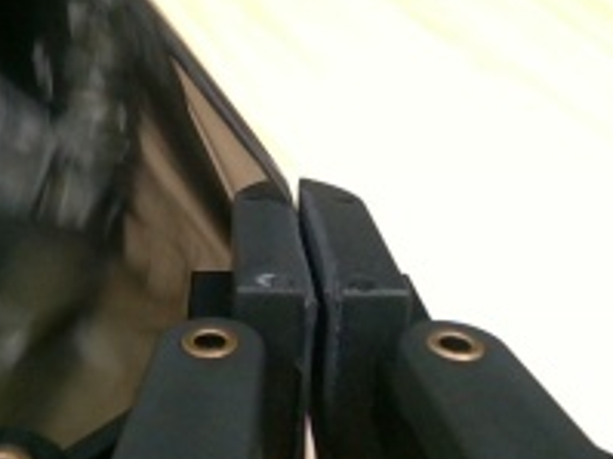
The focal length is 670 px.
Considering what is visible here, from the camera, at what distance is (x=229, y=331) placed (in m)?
0.073

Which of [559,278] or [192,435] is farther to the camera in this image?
[559,278]

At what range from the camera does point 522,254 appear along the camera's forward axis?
30.3 centimetres

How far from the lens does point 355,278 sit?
8.0 cm

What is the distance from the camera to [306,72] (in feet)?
1.198

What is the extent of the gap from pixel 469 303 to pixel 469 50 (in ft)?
0.509

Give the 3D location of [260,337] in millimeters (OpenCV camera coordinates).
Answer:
(-5, 12, 73)

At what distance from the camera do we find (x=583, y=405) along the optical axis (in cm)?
26.7

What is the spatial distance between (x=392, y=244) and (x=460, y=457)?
9.74 inches

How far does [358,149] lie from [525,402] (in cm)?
27.5

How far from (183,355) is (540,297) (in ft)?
0.812

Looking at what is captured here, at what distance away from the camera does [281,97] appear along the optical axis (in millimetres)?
355

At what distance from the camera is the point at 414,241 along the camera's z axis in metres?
0.306

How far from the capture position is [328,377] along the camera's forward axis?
0.082 meters

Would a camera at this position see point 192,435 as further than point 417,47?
No

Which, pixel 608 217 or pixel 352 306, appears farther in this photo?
pixel 608 217

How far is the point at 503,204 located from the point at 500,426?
0.267 metres

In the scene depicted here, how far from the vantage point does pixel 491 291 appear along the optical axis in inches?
11.52

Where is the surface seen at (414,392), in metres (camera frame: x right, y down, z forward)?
(0.010, 0.016, 0.069)

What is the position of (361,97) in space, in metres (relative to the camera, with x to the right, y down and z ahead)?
(0.028, -0.070, 0.355)

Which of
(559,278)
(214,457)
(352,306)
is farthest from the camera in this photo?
(559,278)

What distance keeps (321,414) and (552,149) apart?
0.928 feet

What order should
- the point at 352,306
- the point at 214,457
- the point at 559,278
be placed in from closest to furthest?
the point at 214,457
the point at 352,306
the point at 559,278
